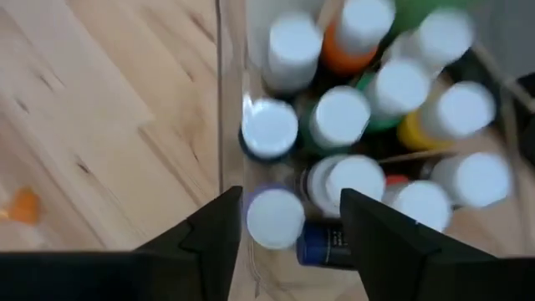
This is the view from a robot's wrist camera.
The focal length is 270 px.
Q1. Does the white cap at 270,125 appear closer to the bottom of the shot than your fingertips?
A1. No.

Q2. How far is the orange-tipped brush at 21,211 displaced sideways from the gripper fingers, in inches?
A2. Left by 8.2 inches.

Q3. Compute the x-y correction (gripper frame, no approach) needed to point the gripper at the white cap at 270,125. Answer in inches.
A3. Left by 0.4 inches and up by 0.9 inches.

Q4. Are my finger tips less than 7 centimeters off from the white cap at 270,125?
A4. Yes.

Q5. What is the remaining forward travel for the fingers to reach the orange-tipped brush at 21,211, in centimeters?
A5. About 9.0 centimeters.

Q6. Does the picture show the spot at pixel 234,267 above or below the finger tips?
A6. Below.

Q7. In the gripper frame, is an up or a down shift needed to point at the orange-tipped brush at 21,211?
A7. Down.

